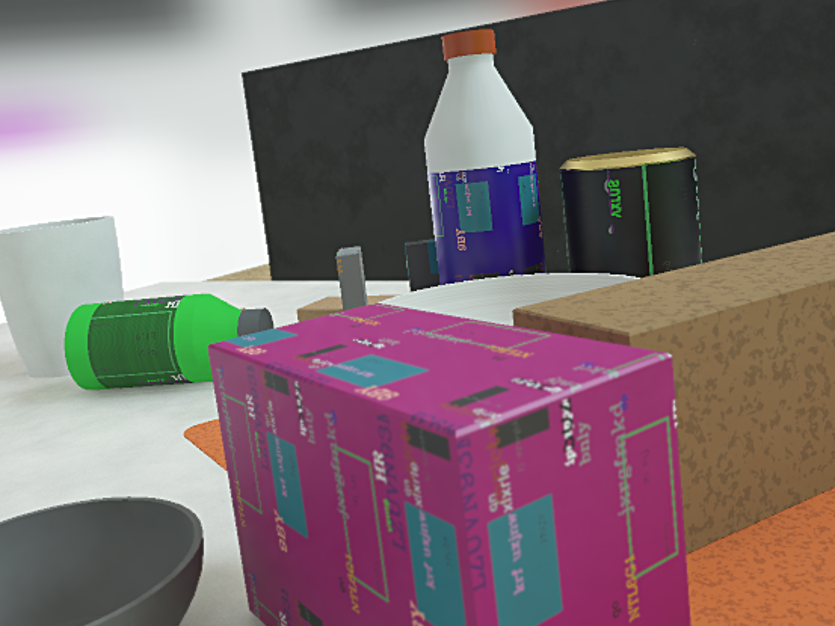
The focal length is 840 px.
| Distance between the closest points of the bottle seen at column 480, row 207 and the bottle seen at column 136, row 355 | 10.8 centimeters |
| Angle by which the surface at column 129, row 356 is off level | 86° |
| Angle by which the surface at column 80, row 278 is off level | 87° |
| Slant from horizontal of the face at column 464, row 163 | 90° |
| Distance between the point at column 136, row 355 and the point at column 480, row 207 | 22.2 centimeters |
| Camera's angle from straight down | 78° |
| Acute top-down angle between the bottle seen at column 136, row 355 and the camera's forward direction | 81° |
